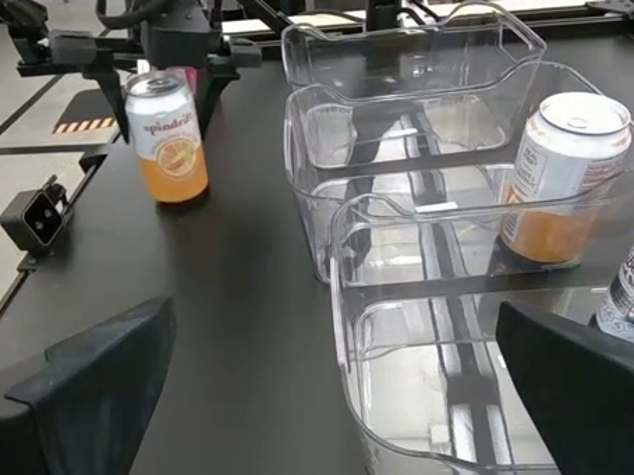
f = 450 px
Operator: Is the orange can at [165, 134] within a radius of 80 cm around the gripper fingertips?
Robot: Yep.
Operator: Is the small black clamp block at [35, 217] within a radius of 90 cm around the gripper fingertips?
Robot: Yep.
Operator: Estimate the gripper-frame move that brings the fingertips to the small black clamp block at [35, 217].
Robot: 26.4 cm to the left, then 8.3 cm down, then 32.0 cm forward.
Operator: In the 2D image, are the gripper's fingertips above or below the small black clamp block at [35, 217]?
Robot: Below.
